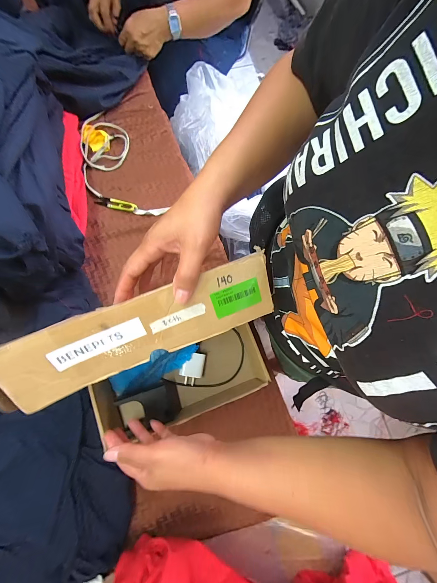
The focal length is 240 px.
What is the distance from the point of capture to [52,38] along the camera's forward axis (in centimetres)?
56.1

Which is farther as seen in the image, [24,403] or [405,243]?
[24,403]

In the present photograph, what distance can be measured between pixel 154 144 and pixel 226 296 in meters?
0.531

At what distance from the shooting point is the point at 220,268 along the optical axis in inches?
9.14

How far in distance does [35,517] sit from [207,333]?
37.7 cm

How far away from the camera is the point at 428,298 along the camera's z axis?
14.2 centimetres

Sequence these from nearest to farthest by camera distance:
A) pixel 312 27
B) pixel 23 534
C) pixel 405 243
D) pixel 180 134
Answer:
1. pixel 405 243
2. pixel 312 27
3. pixel 23 534
4. pixel 180 134

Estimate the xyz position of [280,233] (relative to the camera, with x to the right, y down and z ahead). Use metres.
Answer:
(0.082, -0.077, 0.323)

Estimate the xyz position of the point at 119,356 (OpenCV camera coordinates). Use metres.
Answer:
(-0.097, 0.064, 0.238)

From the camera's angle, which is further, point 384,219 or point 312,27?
point 312,27

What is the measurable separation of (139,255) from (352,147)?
0.189 meters

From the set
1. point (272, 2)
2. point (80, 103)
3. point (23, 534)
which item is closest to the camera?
point (23, 534)

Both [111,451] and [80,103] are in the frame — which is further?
[80,103]

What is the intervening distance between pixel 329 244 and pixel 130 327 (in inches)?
7.36

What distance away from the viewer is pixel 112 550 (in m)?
0.378

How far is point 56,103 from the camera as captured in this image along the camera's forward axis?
1.766 ft

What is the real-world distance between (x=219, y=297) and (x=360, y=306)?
4.80 inches

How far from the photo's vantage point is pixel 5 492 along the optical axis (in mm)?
348

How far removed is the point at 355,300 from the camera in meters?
0.173

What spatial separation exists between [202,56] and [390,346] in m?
1.015

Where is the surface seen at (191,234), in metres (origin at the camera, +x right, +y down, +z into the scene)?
(-0.024, -0.050, 0.214)

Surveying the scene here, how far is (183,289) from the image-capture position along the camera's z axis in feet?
0.718

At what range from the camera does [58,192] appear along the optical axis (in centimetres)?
47.4
